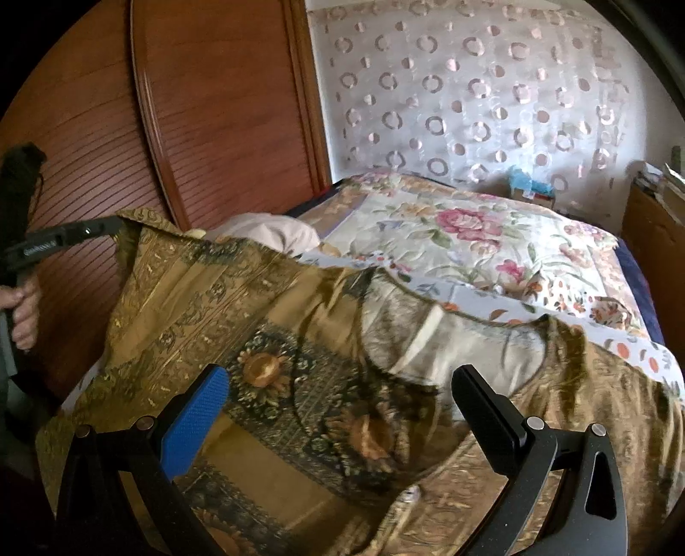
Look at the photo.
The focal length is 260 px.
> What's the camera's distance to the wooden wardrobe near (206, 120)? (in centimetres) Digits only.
63
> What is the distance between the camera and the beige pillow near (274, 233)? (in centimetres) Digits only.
33
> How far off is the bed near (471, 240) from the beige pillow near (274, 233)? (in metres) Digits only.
0.72
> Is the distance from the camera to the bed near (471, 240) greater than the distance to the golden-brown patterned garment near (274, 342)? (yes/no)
yes
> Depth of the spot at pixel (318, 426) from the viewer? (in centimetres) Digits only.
17
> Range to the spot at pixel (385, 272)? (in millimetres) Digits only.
292
